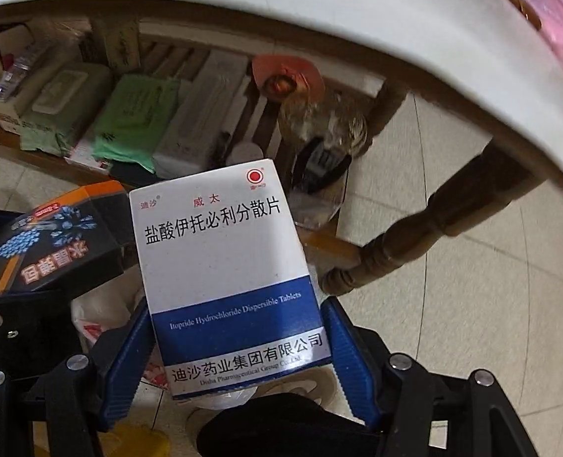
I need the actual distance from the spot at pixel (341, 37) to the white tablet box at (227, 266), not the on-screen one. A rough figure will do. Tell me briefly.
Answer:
Just about 9 centimetres.
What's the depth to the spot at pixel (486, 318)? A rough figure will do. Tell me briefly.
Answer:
Roughly 66 centimetres from the viewpoint.
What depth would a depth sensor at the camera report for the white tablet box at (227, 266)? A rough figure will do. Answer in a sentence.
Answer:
Its depth is about 11 centimetres.
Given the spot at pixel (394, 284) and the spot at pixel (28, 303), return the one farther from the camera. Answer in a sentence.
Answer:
That would be the spot at pixel (394, 284).
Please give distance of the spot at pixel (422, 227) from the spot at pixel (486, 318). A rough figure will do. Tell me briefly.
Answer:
Estimated: 58 centimetres.
